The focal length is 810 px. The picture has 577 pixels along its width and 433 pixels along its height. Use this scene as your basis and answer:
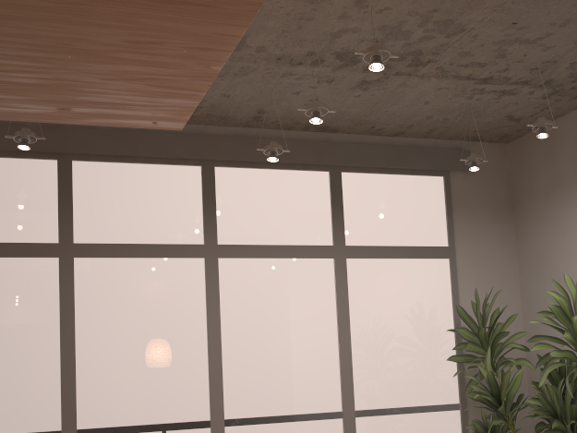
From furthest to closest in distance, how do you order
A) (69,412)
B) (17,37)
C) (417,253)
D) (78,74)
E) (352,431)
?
(417,253), (352,431), (69,412), (78,74), (17,37)

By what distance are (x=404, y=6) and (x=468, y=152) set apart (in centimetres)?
267

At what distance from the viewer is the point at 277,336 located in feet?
19.8

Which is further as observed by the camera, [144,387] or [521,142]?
[521,142]

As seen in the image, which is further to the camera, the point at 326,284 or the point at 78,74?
the point at 326,284

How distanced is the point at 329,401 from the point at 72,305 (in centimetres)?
200

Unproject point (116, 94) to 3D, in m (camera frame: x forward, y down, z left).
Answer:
(3.25, -0.47, 0.67)

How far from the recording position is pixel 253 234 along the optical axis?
6130 mm

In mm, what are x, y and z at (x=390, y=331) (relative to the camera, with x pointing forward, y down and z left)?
(6326, 906, -804)

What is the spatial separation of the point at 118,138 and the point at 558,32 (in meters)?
3.04

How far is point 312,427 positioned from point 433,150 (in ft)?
8.07

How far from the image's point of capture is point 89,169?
5.84 meters

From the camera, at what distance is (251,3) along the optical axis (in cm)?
253

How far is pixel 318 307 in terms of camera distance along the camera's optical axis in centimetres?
618

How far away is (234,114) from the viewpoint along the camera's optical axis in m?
5.99

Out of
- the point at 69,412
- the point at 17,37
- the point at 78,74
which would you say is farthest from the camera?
the point at 69,412

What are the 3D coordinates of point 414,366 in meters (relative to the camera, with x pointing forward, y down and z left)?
(6.33, 1.18, -1.00)

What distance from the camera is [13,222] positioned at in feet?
18.4

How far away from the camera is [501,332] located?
5833mm

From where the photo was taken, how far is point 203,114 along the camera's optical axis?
594 cm

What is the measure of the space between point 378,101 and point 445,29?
1202 millimetres

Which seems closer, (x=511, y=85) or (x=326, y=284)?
(x=511, y=85)

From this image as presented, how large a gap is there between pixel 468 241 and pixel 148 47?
4.44 metres
